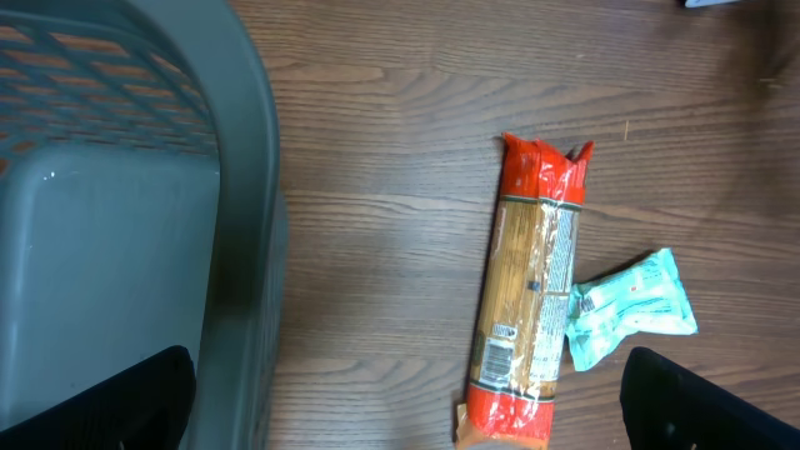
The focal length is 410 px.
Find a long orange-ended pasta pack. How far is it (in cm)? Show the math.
Position in the image: (531, 294)
Opposite edges: (482, 288), (567, 301)
Apparent size = sqrt((567 - 482)^2 + (301 - 288)^2) = 86 px
Actual size: about 7.8 cm
Distance = focal length * actual size / apparent size = 410 * 7.8 / 86 = 37.2 cm
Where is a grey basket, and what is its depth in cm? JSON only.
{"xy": [244, 188], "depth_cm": 13.0}
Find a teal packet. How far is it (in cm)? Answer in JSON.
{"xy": [631, 306], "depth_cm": 38.8}
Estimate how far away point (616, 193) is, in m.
0.42
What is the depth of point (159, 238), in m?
0.36
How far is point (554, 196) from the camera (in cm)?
36.7
